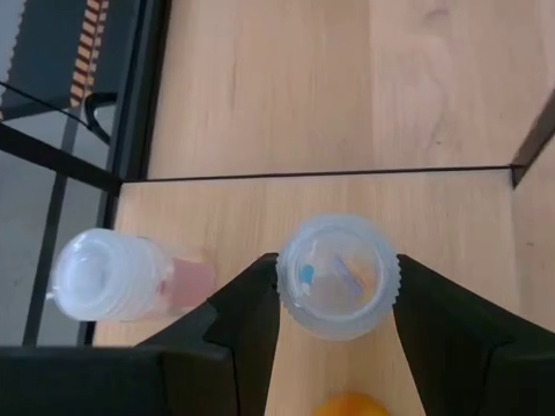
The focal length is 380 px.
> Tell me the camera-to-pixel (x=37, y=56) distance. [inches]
68.9
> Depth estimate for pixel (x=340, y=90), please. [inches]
9.2
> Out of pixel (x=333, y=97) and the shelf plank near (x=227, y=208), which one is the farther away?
pixel (x=333, y=97)
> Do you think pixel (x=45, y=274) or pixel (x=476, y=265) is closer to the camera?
pixel (x=476, y=265)
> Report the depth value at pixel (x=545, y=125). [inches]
4.3
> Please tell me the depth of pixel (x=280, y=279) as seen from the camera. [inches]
3.7
